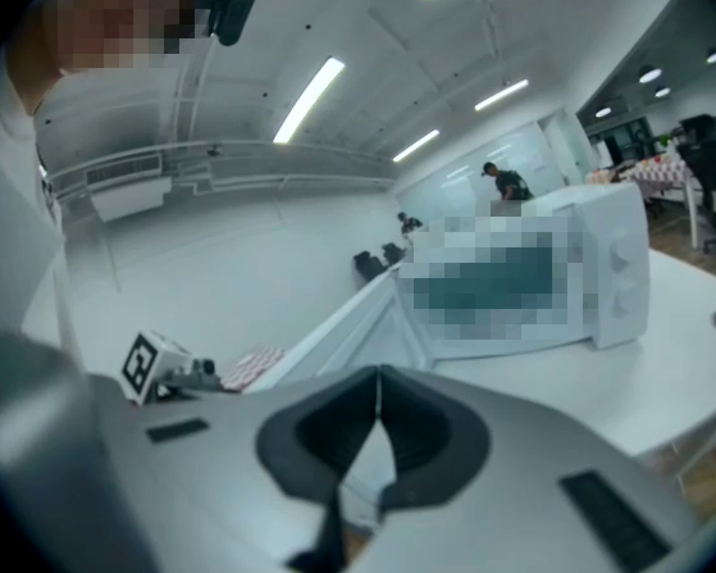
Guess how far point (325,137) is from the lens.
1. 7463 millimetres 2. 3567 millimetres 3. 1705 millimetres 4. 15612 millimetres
2. 3567 millimetres

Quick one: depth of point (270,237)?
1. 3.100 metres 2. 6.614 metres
1. 3.100 metres

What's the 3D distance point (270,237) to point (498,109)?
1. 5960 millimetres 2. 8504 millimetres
1. 5960 millimetres

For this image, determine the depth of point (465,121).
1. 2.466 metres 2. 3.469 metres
2. 3.469 metres

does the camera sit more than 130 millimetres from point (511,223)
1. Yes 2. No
1. Yes

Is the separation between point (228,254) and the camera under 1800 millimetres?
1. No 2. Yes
1. No

